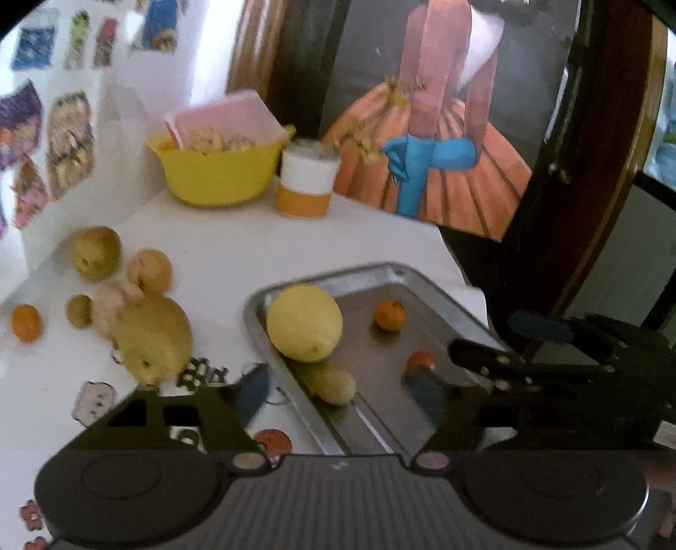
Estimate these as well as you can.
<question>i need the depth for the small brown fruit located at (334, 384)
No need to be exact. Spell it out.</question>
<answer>two hundred three millimetres</answer>
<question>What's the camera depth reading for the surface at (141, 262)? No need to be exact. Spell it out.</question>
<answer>two hundred thirty-four millimetres</answer>
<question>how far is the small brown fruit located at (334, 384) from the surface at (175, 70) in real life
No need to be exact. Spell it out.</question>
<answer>five hundred five millimetres</answer>
